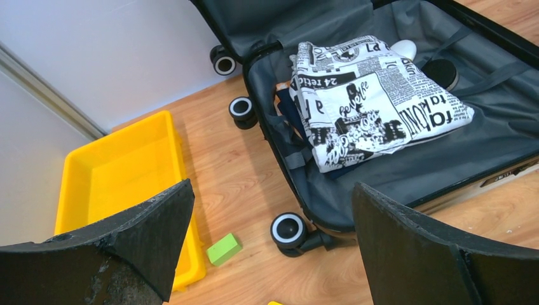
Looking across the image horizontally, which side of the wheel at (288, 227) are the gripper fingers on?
Left.

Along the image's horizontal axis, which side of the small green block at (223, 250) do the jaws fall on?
Right.

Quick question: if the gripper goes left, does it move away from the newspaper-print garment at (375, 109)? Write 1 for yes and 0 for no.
1

